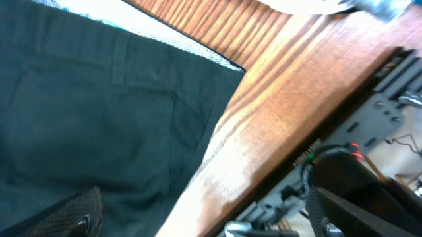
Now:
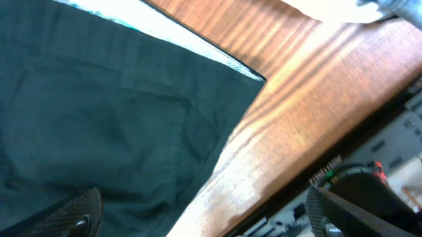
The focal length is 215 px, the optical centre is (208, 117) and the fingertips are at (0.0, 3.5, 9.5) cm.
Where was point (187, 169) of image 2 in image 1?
[178, 158]
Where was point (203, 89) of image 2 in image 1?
[188, 81]
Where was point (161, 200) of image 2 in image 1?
[155, 190]
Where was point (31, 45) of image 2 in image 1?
[27, 47]
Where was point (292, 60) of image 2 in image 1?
[268, 51]
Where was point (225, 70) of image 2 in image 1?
[207, 63]
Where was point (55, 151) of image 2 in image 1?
[53, 146]
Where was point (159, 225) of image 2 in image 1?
[156, 215]
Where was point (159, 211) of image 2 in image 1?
[154, 201]
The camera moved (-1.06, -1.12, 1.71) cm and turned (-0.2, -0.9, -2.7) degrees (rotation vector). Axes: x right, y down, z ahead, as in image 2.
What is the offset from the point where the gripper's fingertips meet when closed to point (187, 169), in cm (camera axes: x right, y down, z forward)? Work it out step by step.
Match in image 1: (178, 158)
Lens distortion: small
With the camera's turn undone = (178, 158) rotated by (0.2, 0.9, 2.7) degrees = (180, 156)
Parallax in y = 156 − 169 = -13 px
Pixels from centre = 156 − 117 = 39 px
Depth = (focal length × move down − pixels from centre × move ahead) / parallax = (215 × (-1.12) − 39 × 1.71) / (-13) = (-240.8 − 66.69) / (-13) = -307.49 / (-13) = 23.7 cm
Right of the camera = (x − centre x) × depth / focal length = (187 − 208) × 23.7 / 215 = -2.3 cm
Down from the camera = (y − centre y) × depth / focal length = (169 − 117) × 23.7 / 215 = 5.7 cm
From the fingertips = (right, down, depth) − fingertips = (-2.3, 5.7, 23.7) − (0.0, 3.5, 9.5) = (-2.3, 2.2, 14.2) cm
Would closing now pinch that exact spot? no
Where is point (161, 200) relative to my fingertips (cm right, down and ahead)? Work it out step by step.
Match in image 1: (155, 190)
Lens distortion: small
With the camera's turn undone = (155, 190) rotated by (0.2, 0.9, 2.7) degrees = (155, 186)
Parallax in y = 186 − 200 = -14 px
Pixels from centre = 186 − 117 = 69 px
Depth = (focal length × move down − pixels from centre × move ahead) / parallax = (215 × (-1.12) − 69 × 1.71) / (-14) = (-240.8 − 117.99) / (-14) = -358.79 / (-14) = 25.6 cm
Right of the camera = (x − centre x) × depth / focal length = (161 − 208) × 25.6 / 215 = -5.6 cm
Down from the camera = (y − centre y) × depth / focal length = (200 − 117) × 25.6 / 215 = 9.9 cm
From the fingertips = (right, down, depth) − fingertips = (-5.6, 9.9, 25.6) − (0.0, 3.5, 9.5) = (-5.6, 6.4, 16.1) cm
Would closing now pinch that exact spot? no
